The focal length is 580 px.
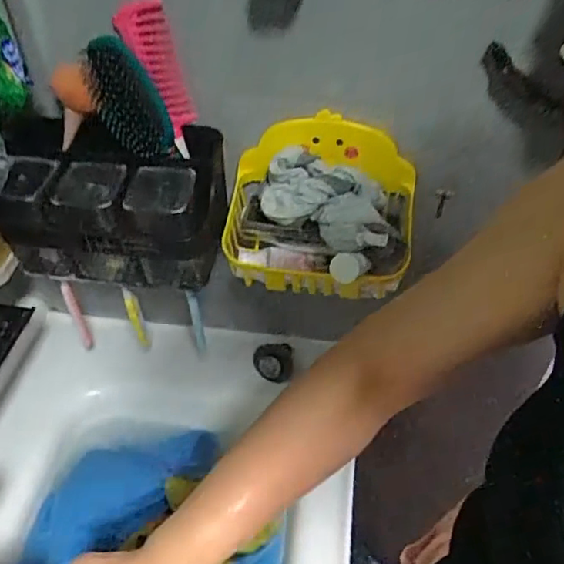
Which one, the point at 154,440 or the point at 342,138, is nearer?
the point at 342,138

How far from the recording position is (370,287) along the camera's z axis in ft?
1.886

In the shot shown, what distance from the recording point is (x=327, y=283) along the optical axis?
587 millimetres

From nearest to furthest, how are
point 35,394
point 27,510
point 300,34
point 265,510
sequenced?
1. point 265,510
2. point 300,34
3. point 27,510
4. point 35,394

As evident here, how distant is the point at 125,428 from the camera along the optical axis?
0.767 meters

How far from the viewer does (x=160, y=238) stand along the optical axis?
57.1cm

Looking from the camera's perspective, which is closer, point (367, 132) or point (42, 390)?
point (367, 132)

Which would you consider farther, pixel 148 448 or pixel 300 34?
pixel 148 448

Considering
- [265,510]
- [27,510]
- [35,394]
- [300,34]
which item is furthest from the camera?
[35,394]

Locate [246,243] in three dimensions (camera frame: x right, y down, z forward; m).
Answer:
(-0.041, -0.043, 0.651)

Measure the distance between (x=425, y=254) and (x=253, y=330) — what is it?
0.292m

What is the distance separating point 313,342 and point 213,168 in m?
0.317

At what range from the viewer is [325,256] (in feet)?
1.982

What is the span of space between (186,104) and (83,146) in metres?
0.109

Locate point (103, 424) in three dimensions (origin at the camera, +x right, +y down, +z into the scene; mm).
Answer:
(-237, 189, 766)

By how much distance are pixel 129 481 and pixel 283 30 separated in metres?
0.561

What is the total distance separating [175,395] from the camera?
79.0 centimetres

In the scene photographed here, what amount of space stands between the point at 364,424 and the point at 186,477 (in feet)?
1.157

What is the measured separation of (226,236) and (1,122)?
0.238 m

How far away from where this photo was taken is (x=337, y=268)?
534 mm

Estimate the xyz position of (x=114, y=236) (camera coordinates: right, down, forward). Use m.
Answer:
(-0.164, -0.045, 0.563)

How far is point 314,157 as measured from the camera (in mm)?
592

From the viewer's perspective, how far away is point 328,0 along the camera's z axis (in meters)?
0.515
